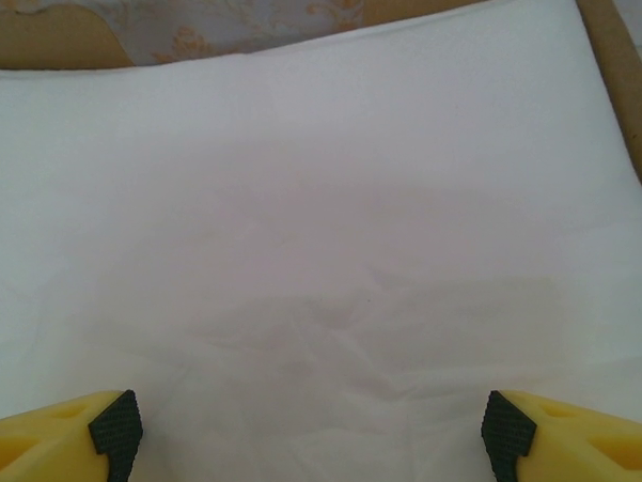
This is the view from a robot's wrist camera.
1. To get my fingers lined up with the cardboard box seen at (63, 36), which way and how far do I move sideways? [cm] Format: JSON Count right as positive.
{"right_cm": -7.7}
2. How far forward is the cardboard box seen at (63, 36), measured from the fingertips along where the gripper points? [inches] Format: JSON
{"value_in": 3.1}
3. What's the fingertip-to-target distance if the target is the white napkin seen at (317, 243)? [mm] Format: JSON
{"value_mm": 42}
